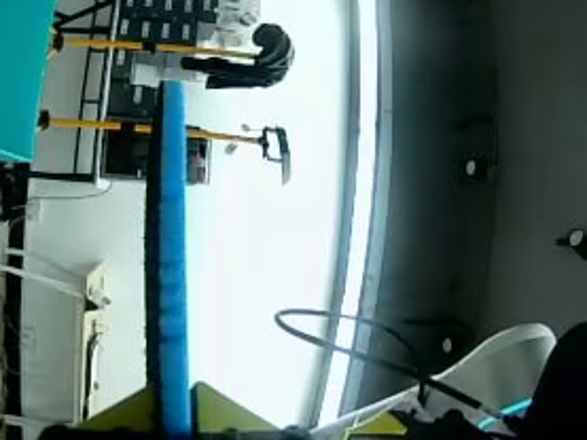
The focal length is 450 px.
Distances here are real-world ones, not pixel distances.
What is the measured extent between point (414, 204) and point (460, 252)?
0.577 m

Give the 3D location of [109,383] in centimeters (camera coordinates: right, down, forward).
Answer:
(-129.0, 121.2, 289.1)

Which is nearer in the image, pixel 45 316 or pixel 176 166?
pixel 176 166

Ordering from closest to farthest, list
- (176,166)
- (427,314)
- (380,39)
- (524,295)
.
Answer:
1. (176,166)
2. (524,295)
3. (380,39)
4. (427,314)

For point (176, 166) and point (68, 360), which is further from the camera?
point (68, 360)

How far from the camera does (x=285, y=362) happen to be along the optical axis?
10.842 feet

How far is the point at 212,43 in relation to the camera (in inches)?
118.60

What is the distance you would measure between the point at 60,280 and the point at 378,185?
7.662ft

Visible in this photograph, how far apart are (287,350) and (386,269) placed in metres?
0.955

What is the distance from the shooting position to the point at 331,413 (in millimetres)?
3167

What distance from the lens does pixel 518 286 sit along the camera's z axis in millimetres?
2839

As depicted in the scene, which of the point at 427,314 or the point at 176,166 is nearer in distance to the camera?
the point at 176,166

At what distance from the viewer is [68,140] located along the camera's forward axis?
2776 mm

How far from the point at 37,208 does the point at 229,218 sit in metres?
1.377

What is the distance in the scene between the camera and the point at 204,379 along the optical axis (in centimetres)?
310.5

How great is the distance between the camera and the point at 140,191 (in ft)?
9.633

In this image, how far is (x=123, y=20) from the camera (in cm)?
252.3

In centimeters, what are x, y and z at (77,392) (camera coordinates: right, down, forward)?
(-129.5, 109.7, 239.6)

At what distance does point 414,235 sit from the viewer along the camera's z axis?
3.312 meters

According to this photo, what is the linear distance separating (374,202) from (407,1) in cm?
167.2

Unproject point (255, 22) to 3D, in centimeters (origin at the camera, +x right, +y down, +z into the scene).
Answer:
(-22.8, -152.5, 321.9)

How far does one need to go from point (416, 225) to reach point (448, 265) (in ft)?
1.425

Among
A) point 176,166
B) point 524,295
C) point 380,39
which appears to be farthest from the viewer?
point 380,39
